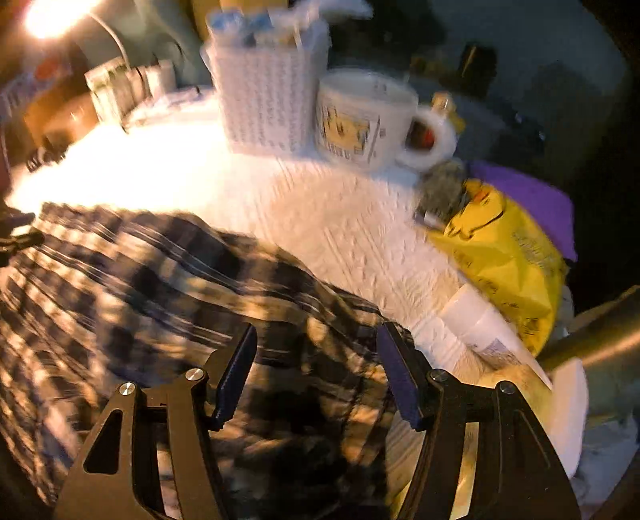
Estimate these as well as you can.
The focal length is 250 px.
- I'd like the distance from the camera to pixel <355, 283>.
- 177 mm.
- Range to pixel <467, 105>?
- 281 mm.
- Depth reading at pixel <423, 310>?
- 168 mm.
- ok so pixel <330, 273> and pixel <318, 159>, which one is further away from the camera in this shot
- Pixel <318, 159>.
